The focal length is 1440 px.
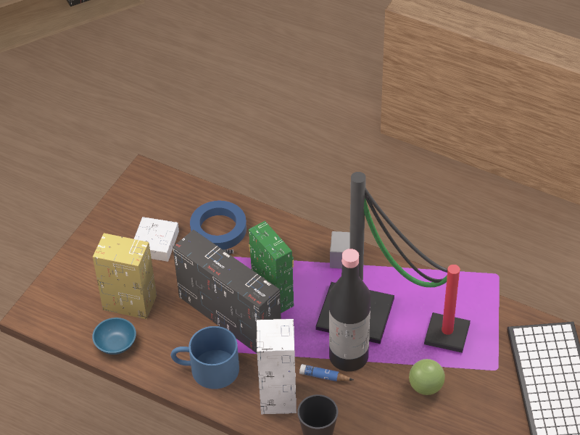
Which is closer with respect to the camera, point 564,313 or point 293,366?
point 293,366

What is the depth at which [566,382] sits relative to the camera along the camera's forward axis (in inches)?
106.35

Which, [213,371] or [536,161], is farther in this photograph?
[536,161]

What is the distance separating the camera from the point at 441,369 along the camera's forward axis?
2.677m

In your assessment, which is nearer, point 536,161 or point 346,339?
point 346,339

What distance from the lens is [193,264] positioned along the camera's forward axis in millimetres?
2737

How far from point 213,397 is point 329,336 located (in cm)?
24.7

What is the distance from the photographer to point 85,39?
4664 millimetres

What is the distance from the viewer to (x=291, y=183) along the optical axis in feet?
13.886

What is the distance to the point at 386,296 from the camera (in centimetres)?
284.1

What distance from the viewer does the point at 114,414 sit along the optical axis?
12.188 ft

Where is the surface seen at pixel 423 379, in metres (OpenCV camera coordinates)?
(0.247, 0.299, 2.660)

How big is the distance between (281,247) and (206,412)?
1.115 ft

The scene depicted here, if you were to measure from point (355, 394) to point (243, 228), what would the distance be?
451mm

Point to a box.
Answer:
[158,236]

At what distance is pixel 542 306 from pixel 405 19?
86.9cm

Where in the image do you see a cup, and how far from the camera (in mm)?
[317, 415], 2646 mm

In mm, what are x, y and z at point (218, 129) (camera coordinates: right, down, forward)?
(-217, -268, 4384)

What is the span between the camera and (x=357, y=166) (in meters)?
4.271
